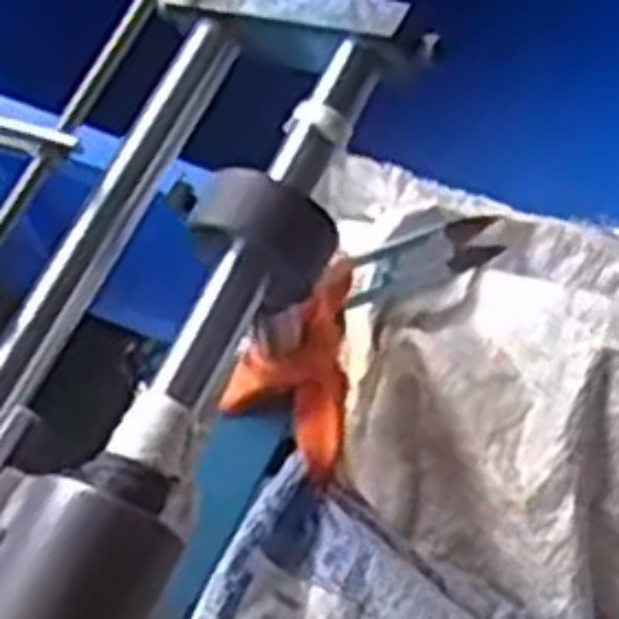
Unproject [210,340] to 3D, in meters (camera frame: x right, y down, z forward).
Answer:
(-0.026, 0.008, 0.378)

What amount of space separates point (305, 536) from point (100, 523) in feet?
0.42

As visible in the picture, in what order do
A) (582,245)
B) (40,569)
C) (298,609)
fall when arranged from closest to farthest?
1. (40,569)
2. (298,609)
3. (582,245)

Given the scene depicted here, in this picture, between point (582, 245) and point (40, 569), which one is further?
point (582, 245)

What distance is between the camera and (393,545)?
0.47 m

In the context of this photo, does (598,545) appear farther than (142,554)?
Yes

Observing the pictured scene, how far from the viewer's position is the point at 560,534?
0.46 metres

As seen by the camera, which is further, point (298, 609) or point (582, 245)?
point (582, 245)

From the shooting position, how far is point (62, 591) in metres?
0.34

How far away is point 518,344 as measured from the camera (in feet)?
1.70

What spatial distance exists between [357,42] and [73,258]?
108 millimetres

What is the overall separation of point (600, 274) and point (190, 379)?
25.6 centimetres

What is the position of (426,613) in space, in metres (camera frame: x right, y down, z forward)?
(0.038, 0.097, 0.452)

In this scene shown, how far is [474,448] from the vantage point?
1.594 ft

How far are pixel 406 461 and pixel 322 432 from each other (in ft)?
0.17

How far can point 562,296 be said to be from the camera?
1.709 feet

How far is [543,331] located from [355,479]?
0.09 meters

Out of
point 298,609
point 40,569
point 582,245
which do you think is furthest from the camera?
point 582,245

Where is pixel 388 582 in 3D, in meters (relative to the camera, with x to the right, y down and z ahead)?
(0.026, 0.088, 0.455)

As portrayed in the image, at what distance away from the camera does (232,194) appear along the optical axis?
0.38m

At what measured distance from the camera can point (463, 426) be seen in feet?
1.61

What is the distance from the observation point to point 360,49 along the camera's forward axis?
0.41 meters

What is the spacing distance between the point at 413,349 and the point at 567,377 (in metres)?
0.06
